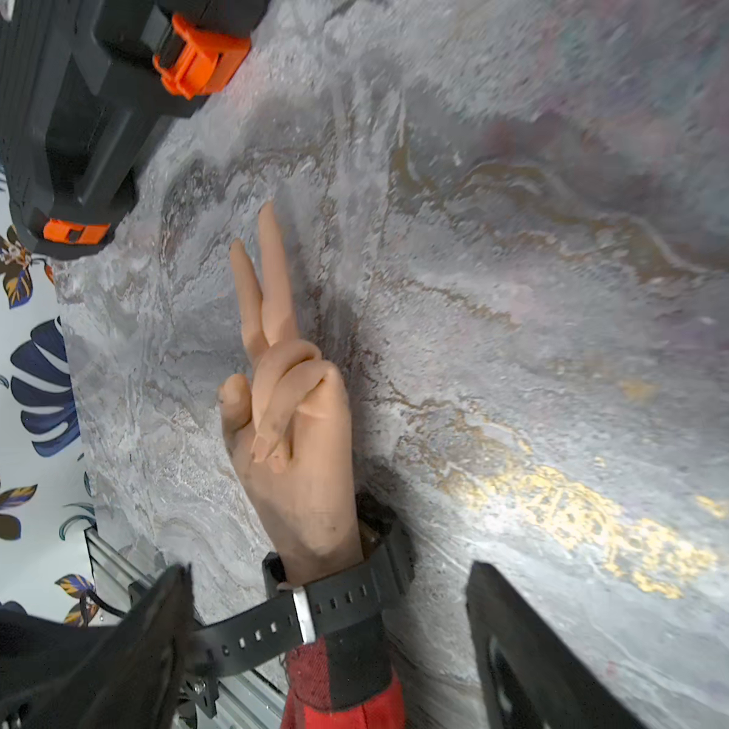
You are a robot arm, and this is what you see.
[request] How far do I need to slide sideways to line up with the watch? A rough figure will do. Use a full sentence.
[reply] The left/right displacement of the watch relative to the tool tip is 1 centimeter to the right.
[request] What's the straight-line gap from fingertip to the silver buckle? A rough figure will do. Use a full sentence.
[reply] From the end effector fingertips to the silver buckle it is 11 centimeters.
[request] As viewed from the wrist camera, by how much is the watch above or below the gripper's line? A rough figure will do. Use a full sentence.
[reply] The gripper's vertical error to the watch, expressed in its own frame, is 9 centimeters down.
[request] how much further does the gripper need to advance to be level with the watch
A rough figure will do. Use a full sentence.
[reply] The approach depth from the fingertips to the watch is about 6 centimeters.
